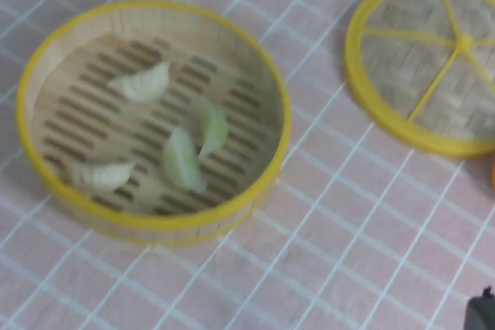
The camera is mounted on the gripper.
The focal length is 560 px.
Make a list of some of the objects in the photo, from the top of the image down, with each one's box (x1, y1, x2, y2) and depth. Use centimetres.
bamboo steamer basket: [17, 1, 290, 245], 50.0 cm
white dumpling: [108, 62, 170, 103], 49.9 cm
white dumpling: [164, 127, 208, 193], 49.1 cm
white dumpling: [70, 162, 136, 191], 46.1 cm

